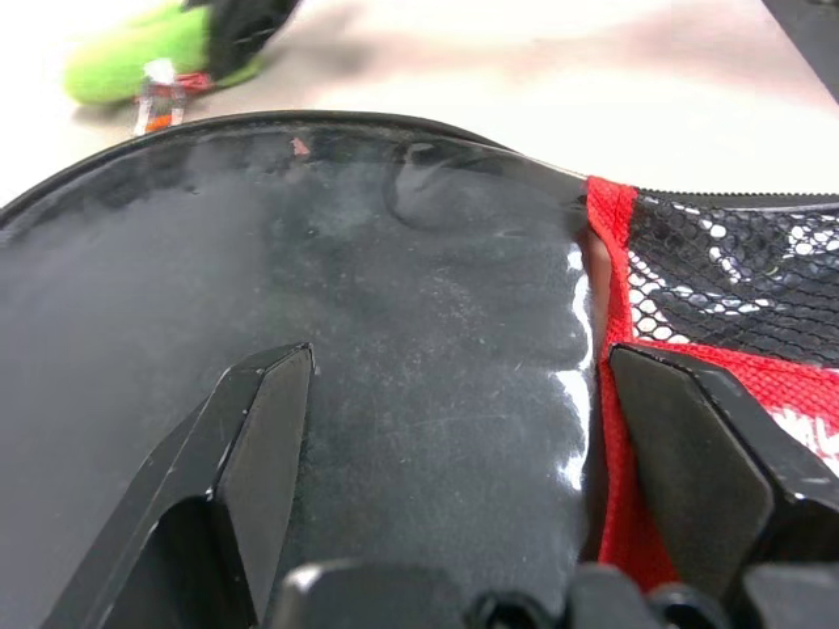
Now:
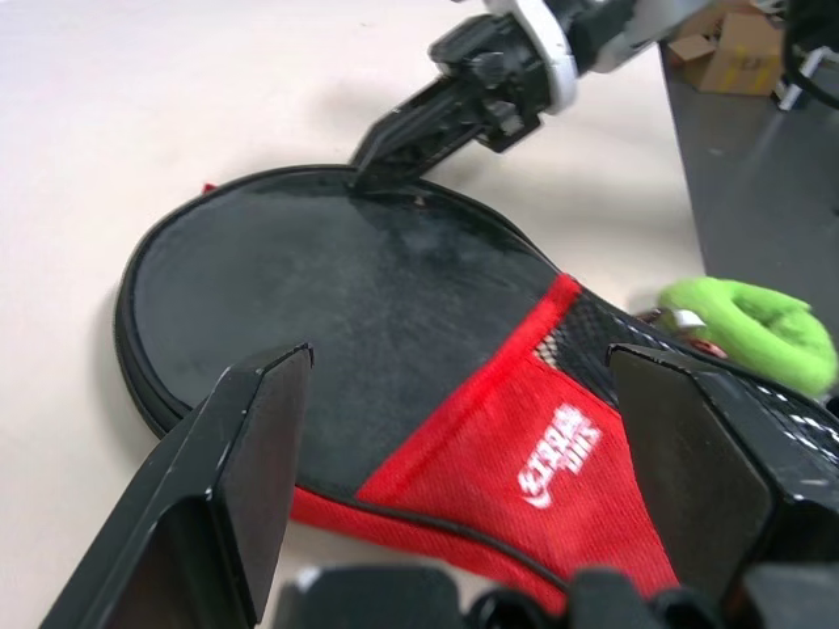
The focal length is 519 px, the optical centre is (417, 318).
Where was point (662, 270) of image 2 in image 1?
[774, 98]
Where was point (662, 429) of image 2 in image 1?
on the gripper
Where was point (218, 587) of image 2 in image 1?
on the gripper
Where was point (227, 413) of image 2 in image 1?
on the gripper
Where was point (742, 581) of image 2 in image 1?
on the gripper
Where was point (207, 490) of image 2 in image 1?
on the gripper
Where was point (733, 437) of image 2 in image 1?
on the gripper
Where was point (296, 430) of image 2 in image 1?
on the gripper
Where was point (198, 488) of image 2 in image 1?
on the gripper
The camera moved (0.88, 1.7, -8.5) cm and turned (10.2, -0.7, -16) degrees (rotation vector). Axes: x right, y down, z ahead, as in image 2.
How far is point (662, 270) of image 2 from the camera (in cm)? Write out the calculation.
Match in image 1: (774, 98)
Lens distortion: too large to triangulate
Depth by eye: about 26.2 cm
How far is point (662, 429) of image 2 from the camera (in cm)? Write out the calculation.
Match in image 1: it moves with the camera, so can't triangulate
Depth by eye: about 8.3 cm
